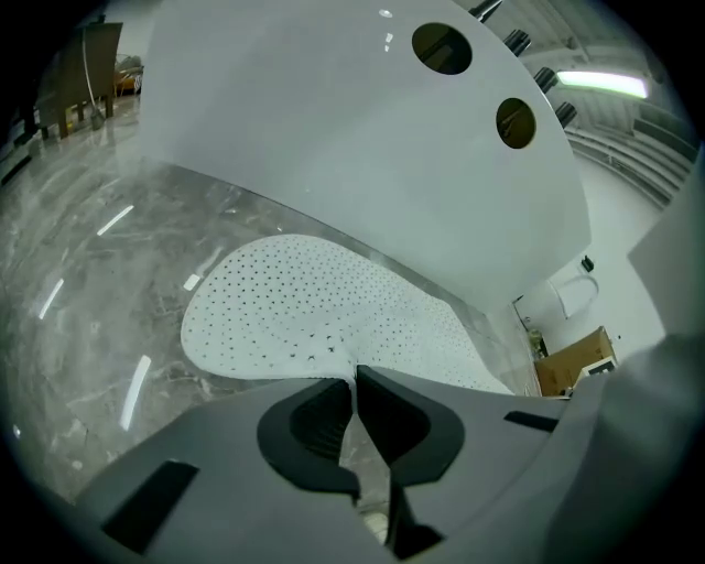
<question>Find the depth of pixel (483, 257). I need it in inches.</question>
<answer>16.9 in</answer>
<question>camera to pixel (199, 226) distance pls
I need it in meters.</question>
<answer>0.242 m</answer>
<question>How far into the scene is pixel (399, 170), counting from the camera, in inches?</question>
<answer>11.9 in</answer>
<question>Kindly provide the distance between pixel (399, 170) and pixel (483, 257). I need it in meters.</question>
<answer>0.363 m</answer>
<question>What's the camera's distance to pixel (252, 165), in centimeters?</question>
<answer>30.9 cm</answer>
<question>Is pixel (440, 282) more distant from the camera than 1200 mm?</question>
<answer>no</answer>
